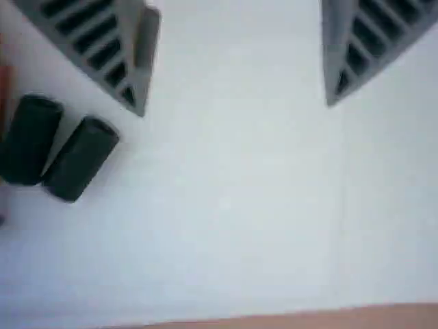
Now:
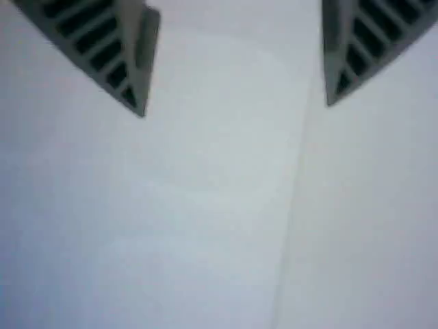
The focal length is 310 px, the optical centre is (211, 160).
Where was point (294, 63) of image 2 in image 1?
[229, 166]
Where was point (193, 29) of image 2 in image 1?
[151, 155]
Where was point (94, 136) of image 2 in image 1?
[80, 248]
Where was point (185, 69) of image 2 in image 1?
[149, 184]
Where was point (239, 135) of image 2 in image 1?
[197, 227]
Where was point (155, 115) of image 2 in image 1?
[128, 223]
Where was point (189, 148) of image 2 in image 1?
[159, 244]
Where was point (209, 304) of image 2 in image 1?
out of view
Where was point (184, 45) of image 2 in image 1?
[146, 167]
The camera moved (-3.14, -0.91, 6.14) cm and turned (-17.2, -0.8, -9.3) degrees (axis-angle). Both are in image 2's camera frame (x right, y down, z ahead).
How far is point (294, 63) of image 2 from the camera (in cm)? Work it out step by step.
Match in image 1: (229, 166)
Lens distortion: small
With the camera's turn undone = (229, 166) rotated by (17.2, 0.8, 9.3) degrees = (241, 74)
Shift in x = 241 - 294 = -53 px
Pixels from centre = 241 - 211 = 30 px
Depth = (focal length * move right - pixels from centre * move ahead) / shift = (310 * (-3.14) - 30 * 6.14) / (-53) = (-973.4 - 184.2) / (-53) = -1157.6 / (-53) = 21.8 cm
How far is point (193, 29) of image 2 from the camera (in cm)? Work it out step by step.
Match in image 1: (151, 155)
Lens distortion: small
With the camera's turn undone = (151, 155) rotated by (17.2, 0.8, 9.3) degrees = (162, 49)
Shift in x = 162 - 193 = -31 px
Pixels from centre = 162 - 211 = -49 px
Depth = (focal length * move right - pixels from centre * move ahead) / shift = (310 * (-3.14) - (-49) * 6.14) / (-31) = (-973.4 - (-300.86)) / (-31) = -672.54 / (-31) = 21.7 cm
